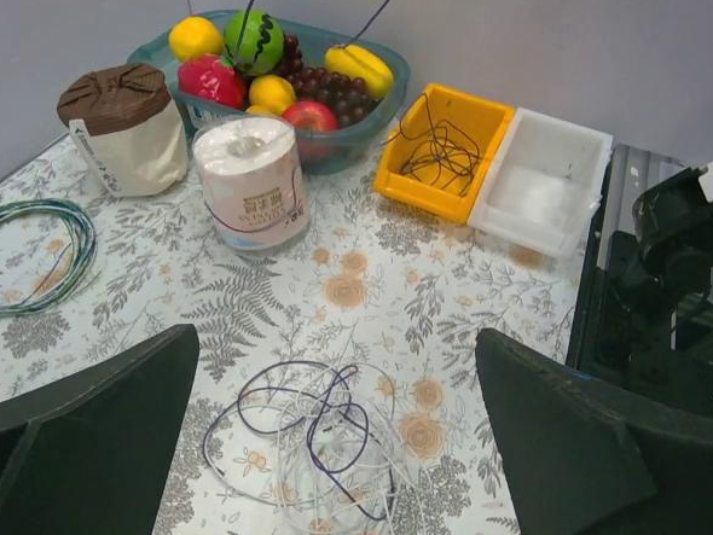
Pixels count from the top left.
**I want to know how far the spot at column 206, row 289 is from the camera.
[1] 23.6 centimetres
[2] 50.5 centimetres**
[2]

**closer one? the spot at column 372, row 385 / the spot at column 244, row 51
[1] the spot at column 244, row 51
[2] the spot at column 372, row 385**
[2]

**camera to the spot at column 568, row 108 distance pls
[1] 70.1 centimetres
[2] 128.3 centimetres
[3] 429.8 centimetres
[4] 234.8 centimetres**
[1]

